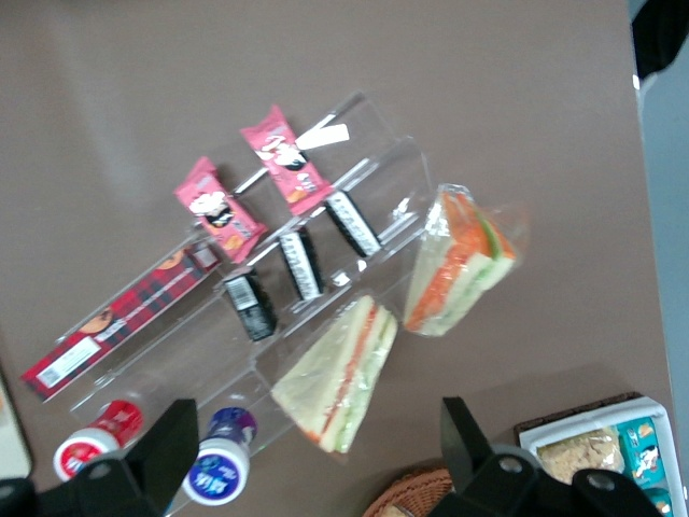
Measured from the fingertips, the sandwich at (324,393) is 20.3cm away.
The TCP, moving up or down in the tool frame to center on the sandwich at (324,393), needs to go 8.4cm down.
